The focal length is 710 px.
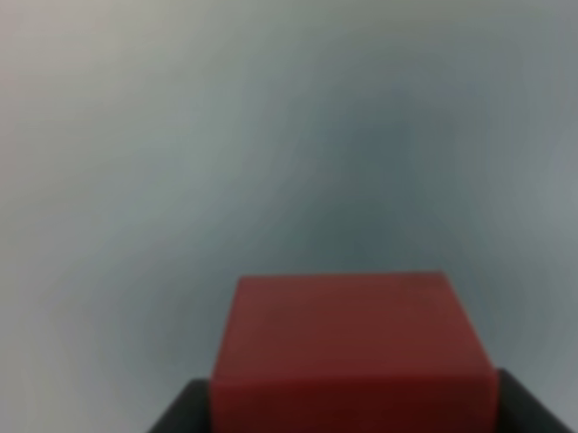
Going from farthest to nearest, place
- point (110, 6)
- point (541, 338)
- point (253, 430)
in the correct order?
1. point (541, 338)
2. point (110, 6)
3. point (253, 430)

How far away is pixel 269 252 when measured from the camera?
23.2 cm

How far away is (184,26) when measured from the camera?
211mm

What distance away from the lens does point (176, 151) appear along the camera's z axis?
0.719 ft

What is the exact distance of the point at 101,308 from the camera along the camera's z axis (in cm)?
22.8

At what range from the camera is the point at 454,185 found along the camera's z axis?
0.775 ft

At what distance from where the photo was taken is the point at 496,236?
243 mm

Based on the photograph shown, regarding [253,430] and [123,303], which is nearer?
[253,430]

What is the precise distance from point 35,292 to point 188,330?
0.048 meters

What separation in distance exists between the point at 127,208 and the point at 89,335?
0.141 feet

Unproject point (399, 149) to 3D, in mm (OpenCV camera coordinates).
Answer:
(36, -22, 230)

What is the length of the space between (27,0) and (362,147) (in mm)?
105

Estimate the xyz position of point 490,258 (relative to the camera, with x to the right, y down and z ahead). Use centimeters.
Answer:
(7.0, 1.5, 24.5)

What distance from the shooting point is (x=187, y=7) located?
0.209 meters

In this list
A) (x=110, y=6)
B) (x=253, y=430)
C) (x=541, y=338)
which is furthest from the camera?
(x=541, y=338)

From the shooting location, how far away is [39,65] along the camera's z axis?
0.680 feet

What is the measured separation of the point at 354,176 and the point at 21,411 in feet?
0.426

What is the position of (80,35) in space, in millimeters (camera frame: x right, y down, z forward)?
(-59, -51, 207)

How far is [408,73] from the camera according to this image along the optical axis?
0.224m

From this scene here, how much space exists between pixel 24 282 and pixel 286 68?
0.103 m

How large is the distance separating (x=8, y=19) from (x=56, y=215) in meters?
0.056

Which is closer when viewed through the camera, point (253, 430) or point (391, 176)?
point (253, 430)
